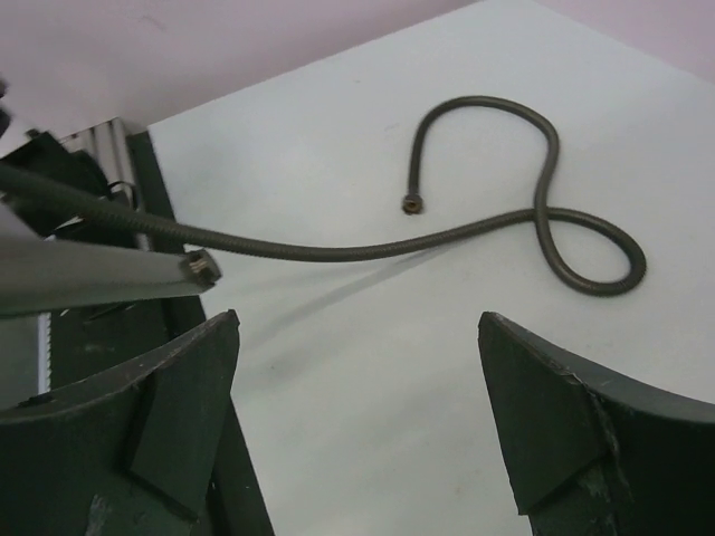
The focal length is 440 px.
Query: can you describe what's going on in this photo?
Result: a long dark flexible hose stretches in from the left and makes a loop on a plain white surface, with its free end curling back round. two dark gripper fingers show at the bottom, and there's a blurry grey bar and some other dark equipment on the left.
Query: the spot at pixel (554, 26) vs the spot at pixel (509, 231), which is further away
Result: spot at pixel (554, 26)
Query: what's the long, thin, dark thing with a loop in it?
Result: it looks like a flexible hose with a fitting on its end.
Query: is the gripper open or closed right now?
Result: it's open
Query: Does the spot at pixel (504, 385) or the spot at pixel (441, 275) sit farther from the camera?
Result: spot at pixel (441, 275)
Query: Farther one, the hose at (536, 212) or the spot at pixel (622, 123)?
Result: spot at pixel (622, 123)
